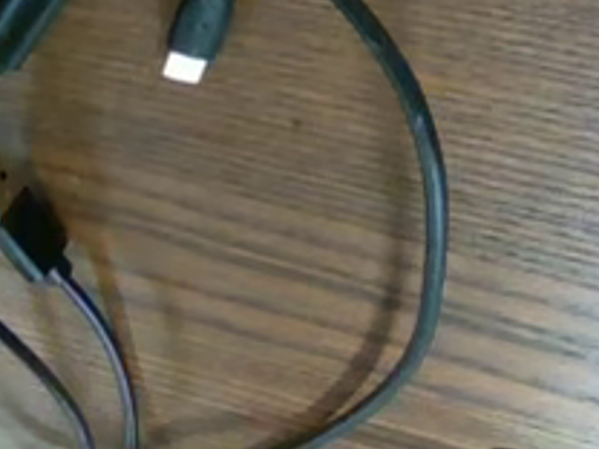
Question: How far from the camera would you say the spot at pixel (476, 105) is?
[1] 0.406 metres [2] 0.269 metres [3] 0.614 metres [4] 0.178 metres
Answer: [4] 0.178 metres

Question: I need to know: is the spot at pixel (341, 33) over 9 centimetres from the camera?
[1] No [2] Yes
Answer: [2] Yes

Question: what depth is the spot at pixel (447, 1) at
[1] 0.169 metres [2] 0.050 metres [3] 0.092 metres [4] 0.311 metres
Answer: [1] 0.169 metres

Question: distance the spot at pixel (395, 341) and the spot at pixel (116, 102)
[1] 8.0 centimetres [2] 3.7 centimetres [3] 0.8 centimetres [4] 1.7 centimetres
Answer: [1] 8.0 centimetres

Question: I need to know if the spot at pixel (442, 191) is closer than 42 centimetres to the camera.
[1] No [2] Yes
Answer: [2] Yes

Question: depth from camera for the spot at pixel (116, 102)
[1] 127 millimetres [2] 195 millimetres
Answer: [2] 195 millimetres

